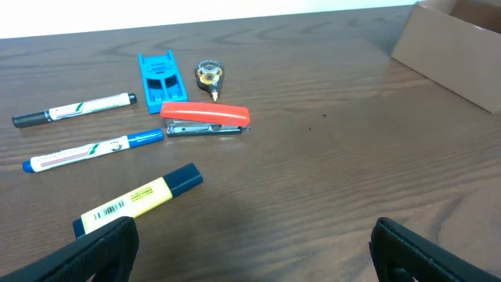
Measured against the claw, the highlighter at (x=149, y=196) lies left.
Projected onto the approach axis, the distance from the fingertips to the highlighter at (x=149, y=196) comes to 119mm.
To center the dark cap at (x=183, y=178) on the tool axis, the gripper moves 68mm to the left and 73mm down.
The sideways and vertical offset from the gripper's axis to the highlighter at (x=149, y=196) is 96mm to the left and 78mm down.
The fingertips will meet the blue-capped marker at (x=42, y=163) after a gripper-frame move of 217mm to the left, 63mm down and 153mm forward.
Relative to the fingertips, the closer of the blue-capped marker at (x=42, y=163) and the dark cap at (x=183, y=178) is the dark cap.
